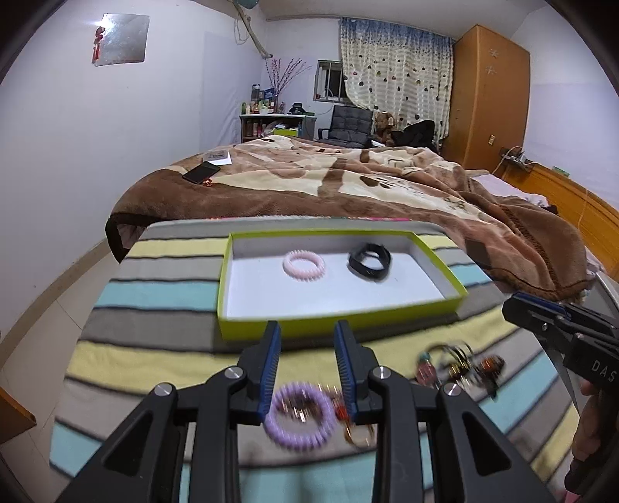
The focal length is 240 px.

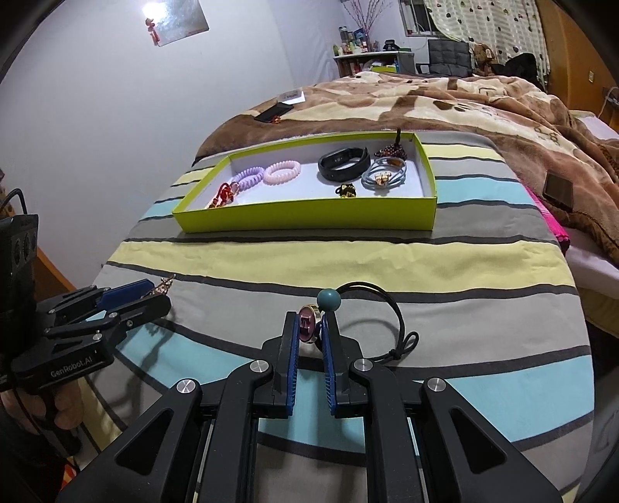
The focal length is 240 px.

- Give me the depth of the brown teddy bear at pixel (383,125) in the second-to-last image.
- ~204.2 cm
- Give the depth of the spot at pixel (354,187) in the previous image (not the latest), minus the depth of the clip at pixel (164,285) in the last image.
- 63.4 cm
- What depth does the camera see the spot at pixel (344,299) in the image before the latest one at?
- ~26.5 cm
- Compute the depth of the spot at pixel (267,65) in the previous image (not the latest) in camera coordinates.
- ~205.3 cm
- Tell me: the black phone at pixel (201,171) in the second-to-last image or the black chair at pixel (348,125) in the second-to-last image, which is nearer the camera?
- the black phone
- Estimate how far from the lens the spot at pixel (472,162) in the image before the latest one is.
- ~145.8 cm
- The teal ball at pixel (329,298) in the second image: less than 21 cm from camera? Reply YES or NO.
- YES
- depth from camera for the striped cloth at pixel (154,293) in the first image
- ~24.1 cm
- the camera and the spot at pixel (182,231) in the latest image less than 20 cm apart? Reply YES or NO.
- NO
